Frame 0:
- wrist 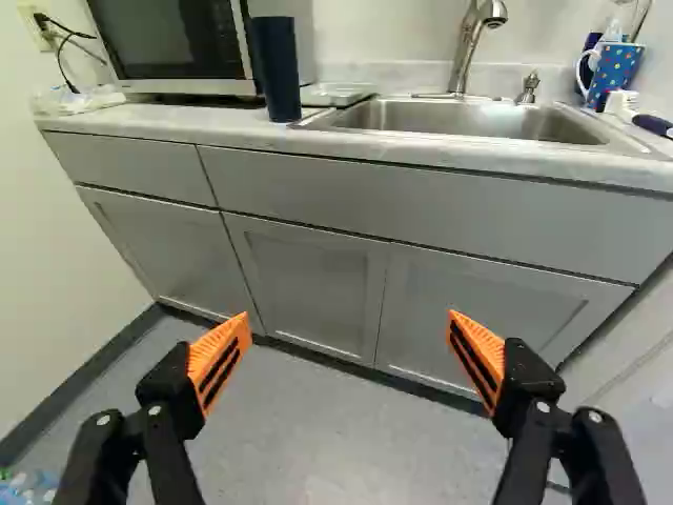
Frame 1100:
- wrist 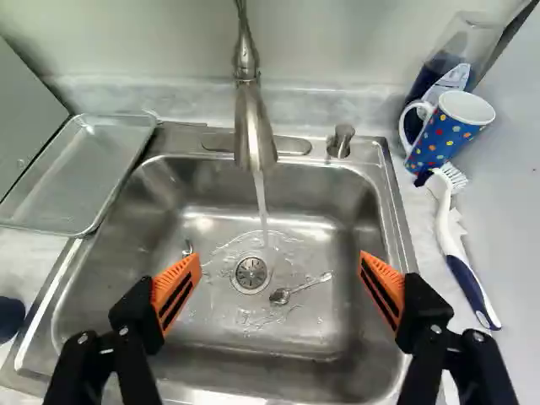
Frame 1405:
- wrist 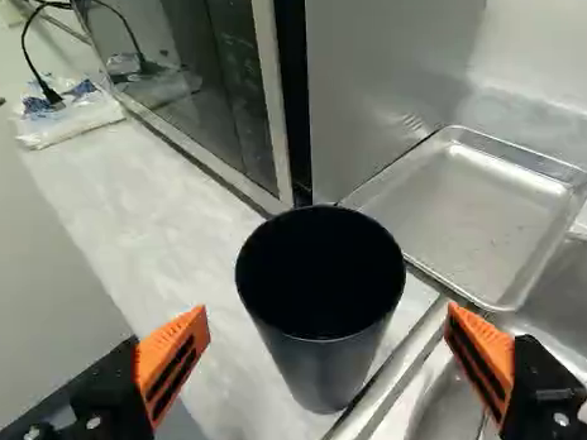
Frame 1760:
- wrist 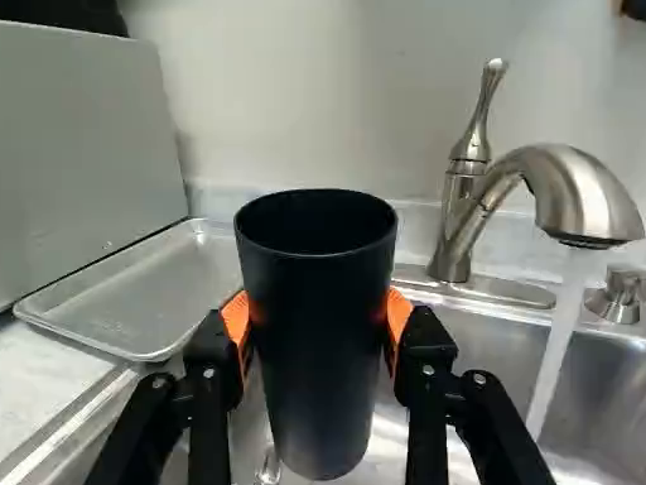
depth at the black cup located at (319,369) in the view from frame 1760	0.139 meters
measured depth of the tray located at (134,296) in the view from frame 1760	0.404 meters
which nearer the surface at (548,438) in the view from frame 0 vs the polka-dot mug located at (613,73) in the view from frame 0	The surface at (548,438) in the view from frame 0
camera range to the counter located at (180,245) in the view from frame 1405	0.407 meters
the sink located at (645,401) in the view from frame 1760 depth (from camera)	0.334 meters
